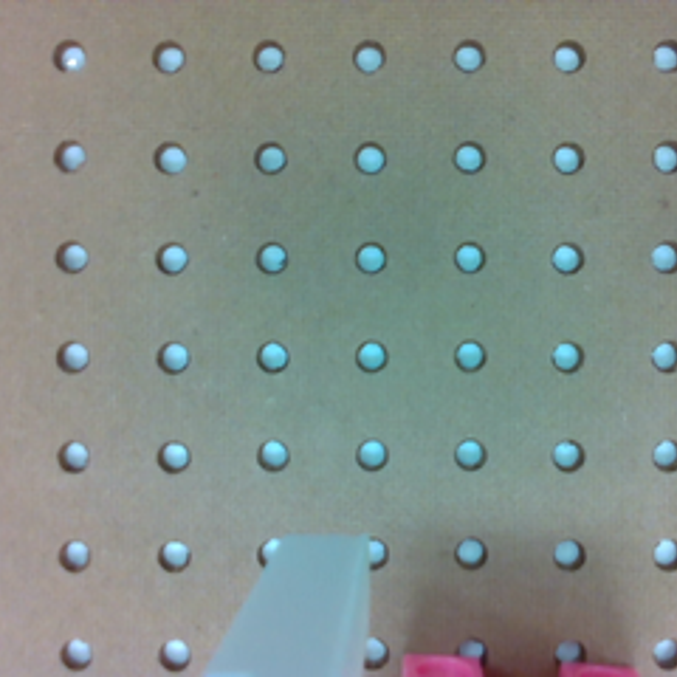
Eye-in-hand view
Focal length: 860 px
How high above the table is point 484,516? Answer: 0.0 cm.
